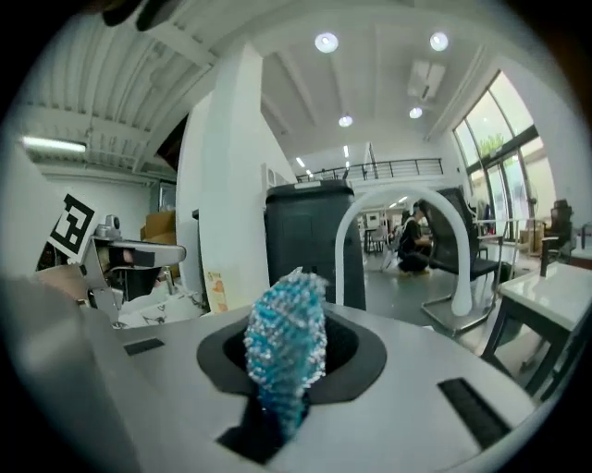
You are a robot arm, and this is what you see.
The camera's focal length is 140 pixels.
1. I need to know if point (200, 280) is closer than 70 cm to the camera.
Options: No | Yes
No
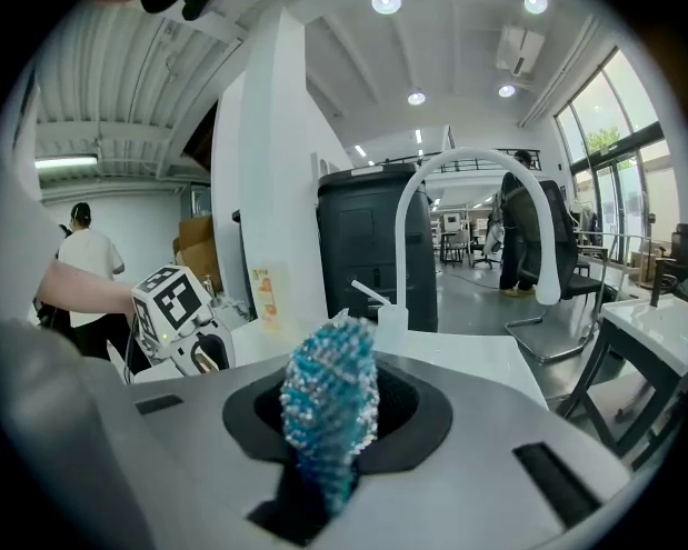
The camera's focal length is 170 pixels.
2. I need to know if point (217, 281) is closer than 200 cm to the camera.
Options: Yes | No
Yes
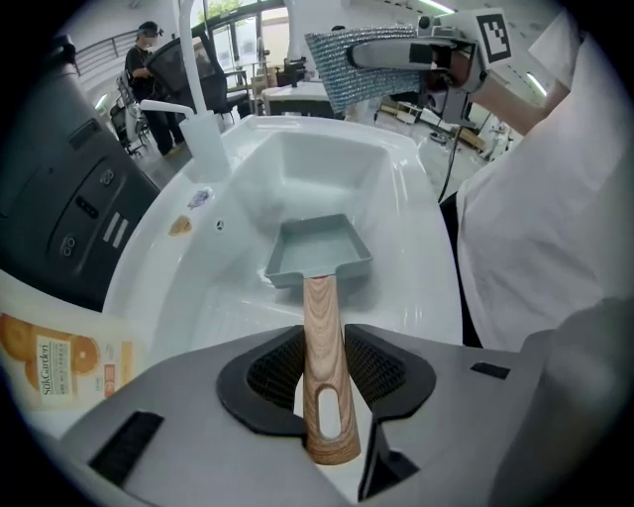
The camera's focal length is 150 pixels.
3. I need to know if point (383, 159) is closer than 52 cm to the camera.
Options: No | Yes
Yes
